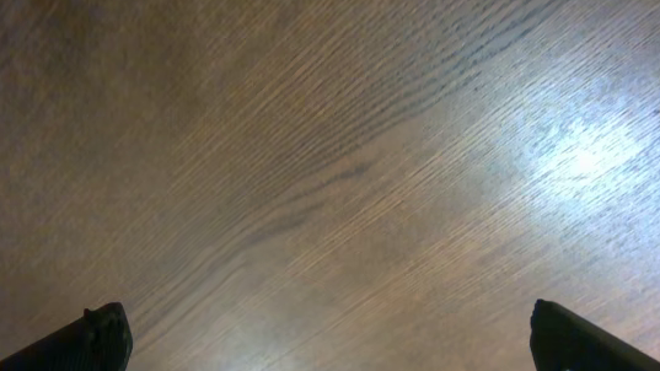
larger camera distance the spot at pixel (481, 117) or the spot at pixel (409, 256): spot at pixel (409, 256)
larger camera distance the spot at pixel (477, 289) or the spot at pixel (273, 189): spot at pixel (477, 289)
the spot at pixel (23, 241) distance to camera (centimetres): 24.3
